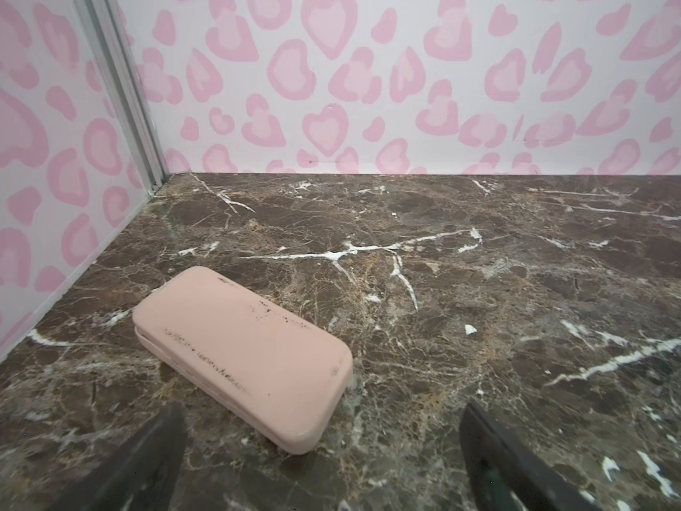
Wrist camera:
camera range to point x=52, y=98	303 millimeters
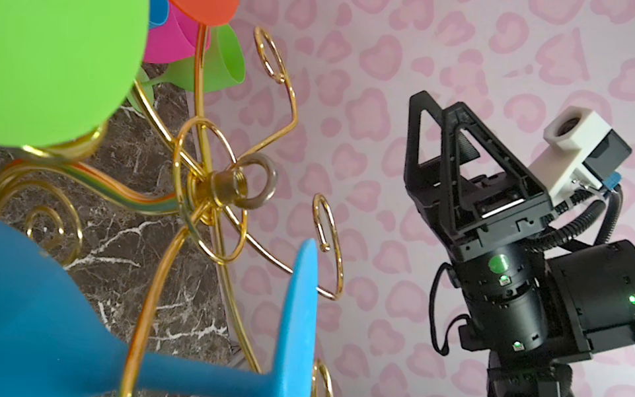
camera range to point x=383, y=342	811 millimeters
